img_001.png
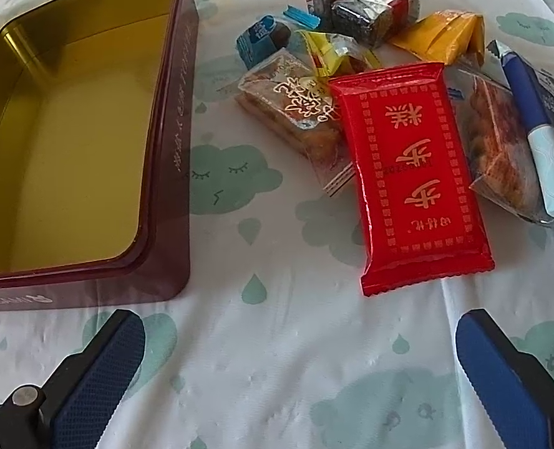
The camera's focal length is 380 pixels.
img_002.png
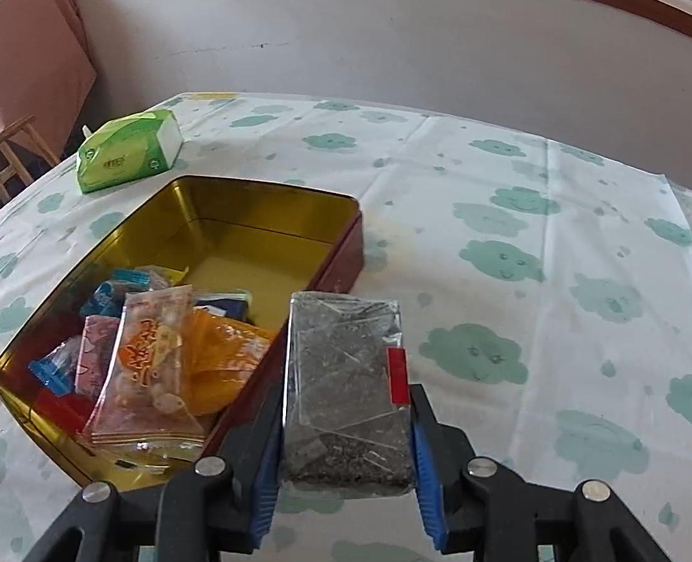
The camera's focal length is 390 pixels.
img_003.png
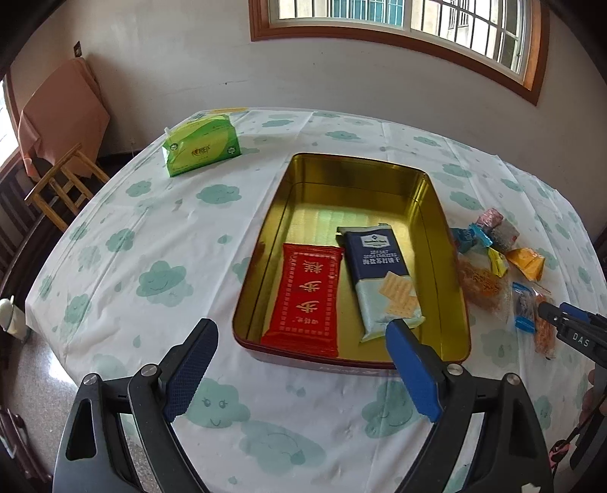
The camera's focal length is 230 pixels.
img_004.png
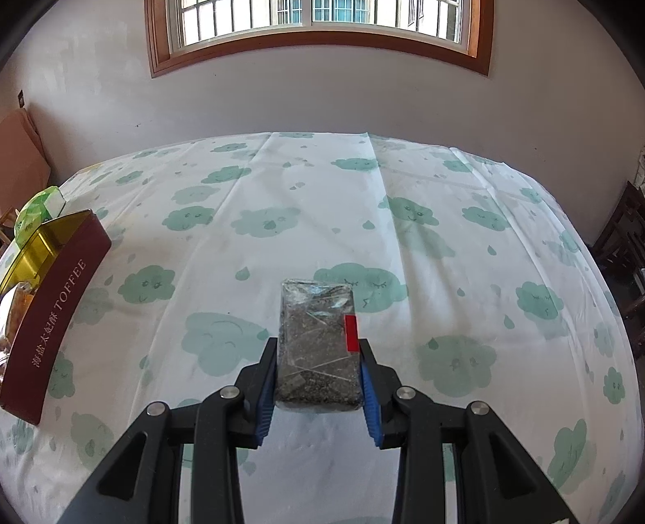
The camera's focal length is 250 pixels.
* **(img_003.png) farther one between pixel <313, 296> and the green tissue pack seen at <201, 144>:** the green tissue pack seen at <201, 144>
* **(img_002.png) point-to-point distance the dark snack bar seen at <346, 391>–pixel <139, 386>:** 109 millimeters
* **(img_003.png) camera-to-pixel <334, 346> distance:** 176 millimeters
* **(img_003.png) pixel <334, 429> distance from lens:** 144 millimeters
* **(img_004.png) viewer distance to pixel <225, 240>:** 216 millimeters
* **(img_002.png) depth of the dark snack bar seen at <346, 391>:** 105 millimeters
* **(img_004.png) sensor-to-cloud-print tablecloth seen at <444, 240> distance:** 222 millimeters
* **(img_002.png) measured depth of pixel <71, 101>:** 1613 millimeters
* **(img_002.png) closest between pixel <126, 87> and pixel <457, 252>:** pixel <457, 252>
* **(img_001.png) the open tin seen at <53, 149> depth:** 229 millimeters
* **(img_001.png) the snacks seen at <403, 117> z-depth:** 169 millimeters
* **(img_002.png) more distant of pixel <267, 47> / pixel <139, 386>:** pixel <267, 47>
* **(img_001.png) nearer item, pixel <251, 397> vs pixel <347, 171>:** pixel <251, 397>
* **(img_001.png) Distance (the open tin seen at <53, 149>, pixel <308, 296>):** 196 millimeters
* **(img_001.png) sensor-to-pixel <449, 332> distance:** 154 millimeters
